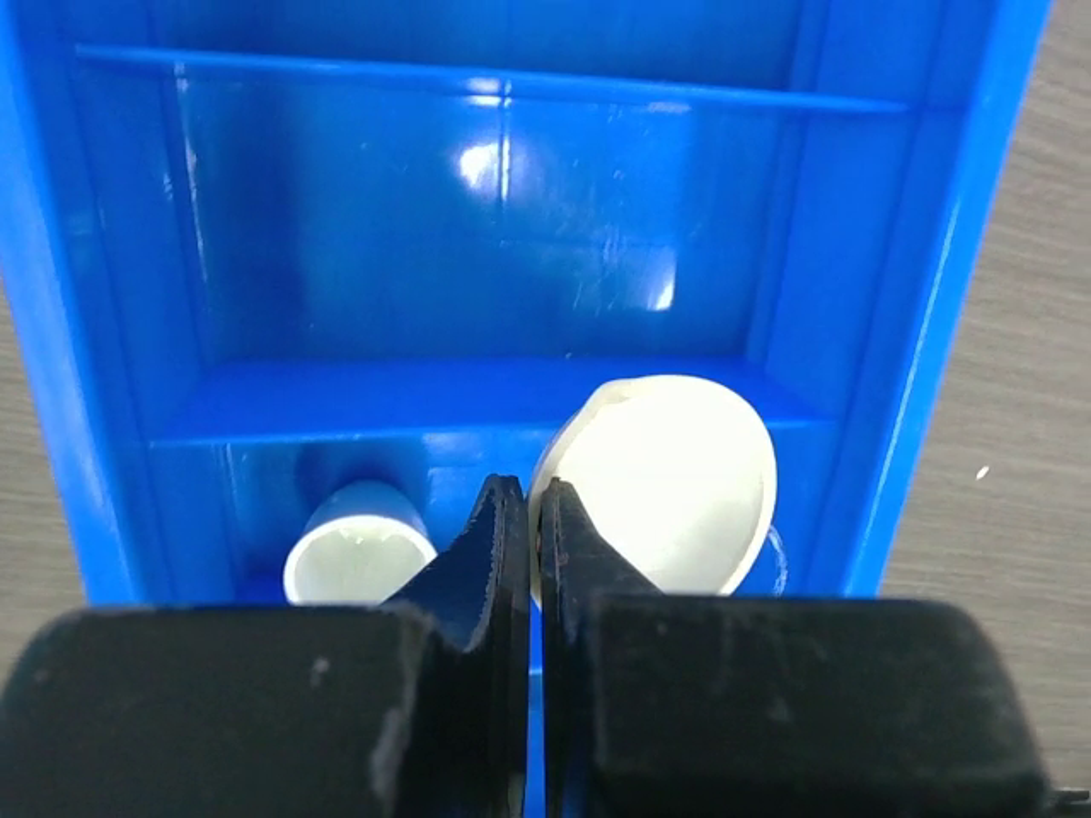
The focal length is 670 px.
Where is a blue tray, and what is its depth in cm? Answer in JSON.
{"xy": [324, 246], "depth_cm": 20.3}
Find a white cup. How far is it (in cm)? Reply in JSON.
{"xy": [669, 460], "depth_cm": 15.4}
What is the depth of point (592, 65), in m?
0.20
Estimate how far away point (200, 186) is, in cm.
19.0
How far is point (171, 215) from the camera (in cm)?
17.3
